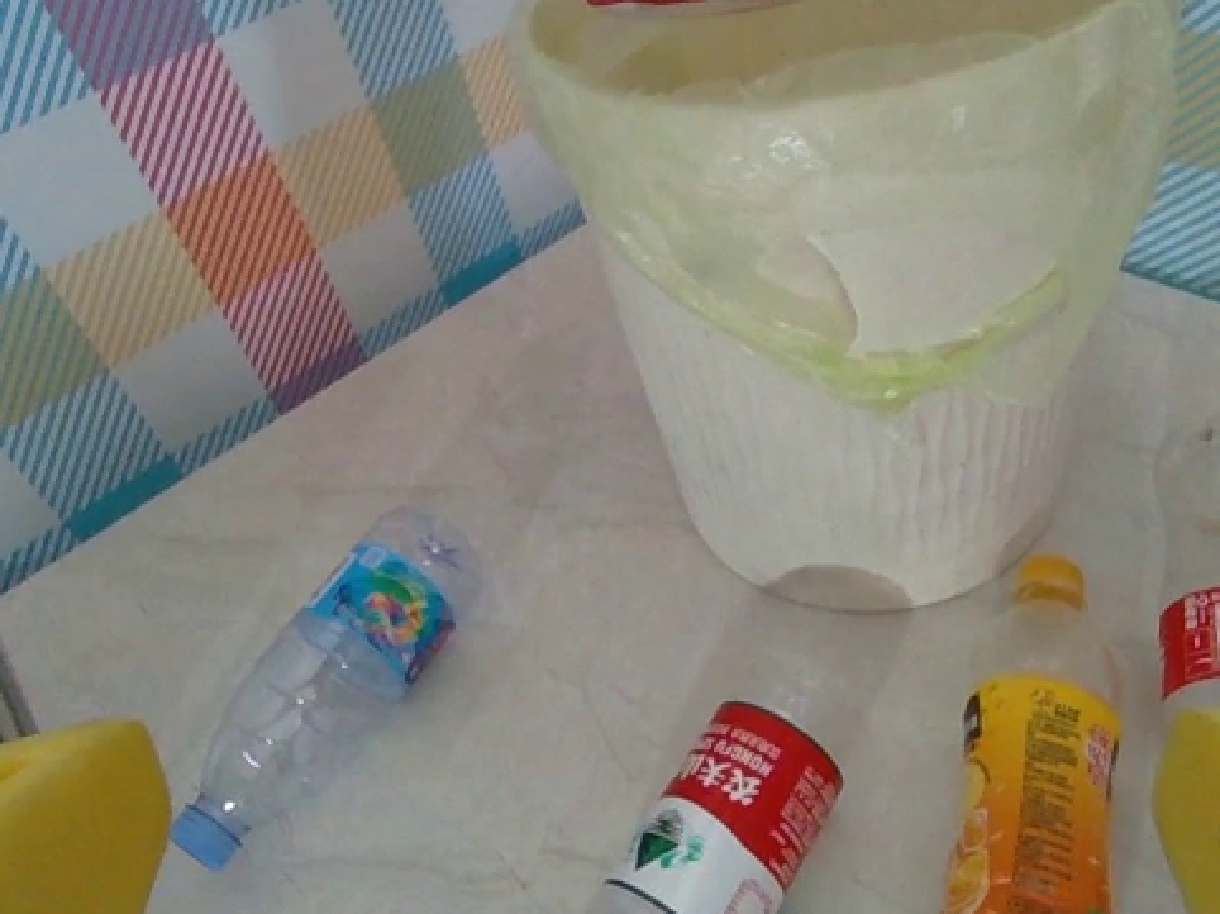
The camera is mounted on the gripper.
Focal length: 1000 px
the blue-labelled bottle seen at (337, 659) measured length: 199 mm
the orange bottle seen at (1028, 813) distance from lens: 369 mm
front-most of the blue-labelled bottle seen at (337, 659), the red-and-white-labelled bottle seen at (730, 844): The red-and-white-labelled bottle
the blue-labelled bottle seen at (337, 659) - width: 67 mm
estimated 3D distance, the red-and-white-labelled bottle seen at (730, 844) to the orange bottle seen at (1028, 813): 113 mm
